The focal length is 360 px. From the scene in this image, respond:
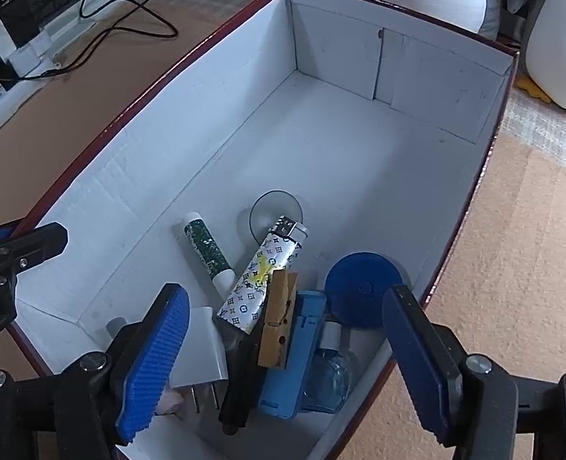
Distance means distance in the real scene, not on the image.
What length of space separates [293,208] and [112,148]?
13.0 centimetres

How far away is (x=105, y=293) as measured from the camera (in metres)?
0.247

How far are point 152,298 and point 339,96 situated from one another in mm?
232

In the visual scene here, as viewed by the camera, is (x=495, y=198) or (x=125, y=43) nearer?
(x=495, y=198)

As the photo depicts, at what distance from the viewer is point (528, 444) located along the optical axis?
0.563 ft

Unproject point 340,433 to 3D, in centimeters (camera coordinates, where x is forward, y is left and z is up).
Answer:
(11.6, -2.0, -7.4)

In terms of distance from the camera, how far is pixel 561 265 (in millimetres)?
222

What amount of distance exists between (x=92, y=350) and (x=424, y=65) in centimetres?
31.8

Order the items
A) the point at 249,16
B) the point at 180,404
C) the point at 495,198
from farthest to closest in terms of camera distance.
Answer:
the point at 495,198 > the point at 249,16 > the point at 180,404

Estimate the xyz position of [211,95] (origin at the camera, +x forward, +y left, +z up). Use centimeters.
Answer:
(24.8, 5.2, 9.7)

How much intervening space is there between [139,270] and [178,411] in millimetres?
105

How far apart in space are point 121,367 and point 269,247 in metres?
0.159

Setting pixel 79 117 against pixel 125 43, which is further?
pixel 125 43

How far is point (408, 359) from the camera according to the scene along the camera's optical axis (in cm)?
9.1

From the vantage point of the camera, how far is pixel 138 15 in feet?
1.378

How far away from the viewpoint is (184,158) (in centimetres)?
26.1

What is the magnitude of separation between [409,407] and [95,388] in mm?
191

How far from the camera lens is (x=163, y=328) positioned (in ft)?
0.313

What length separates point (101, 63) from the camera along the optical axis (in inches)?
14.84

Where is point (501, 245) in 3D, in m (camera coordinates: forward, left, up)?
(0.236, -0.162, -0.015)

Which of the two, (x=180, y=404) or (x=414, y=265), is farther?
(x=414, y=265)

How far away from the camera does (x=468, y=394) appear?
7.1cm

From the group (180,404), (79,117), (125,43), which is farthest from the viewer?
(125,43)
